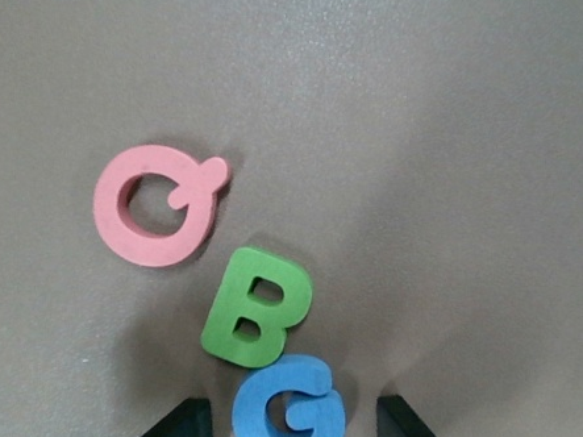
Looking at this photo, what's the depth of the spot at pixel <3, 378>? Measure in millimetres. About 152 mm
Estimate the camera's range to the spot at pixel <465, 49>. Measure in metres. About 0.138 m
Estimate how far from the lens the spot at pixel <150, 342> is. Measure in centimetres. About 14.9 cm
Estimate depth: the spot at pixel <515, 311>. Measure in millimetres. About 141 mm
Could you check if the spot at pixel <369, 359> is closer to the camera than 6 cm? No
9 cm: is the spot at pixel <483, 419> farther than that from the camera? Yes
